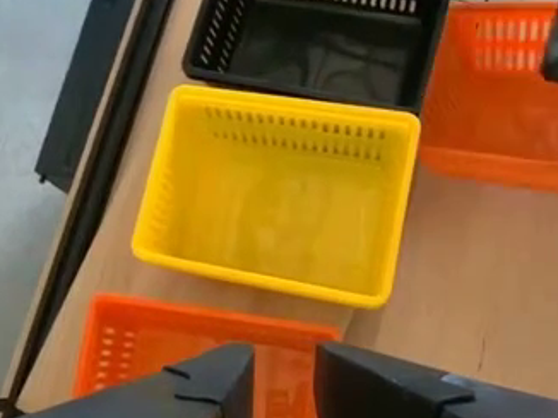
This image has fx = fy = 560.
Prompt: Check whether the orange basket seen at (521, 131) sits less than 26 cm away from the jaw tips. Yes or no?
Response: no

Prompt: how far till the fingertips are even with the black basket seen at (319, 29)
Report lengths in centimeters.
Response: around 40 cm

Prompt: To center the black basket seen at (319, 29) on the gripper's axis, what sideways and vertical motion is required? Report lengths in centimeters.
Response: right by 6 cm and up by 9 cm

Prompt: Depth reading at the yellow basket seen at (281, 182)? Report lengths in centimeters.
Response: around 39 cm

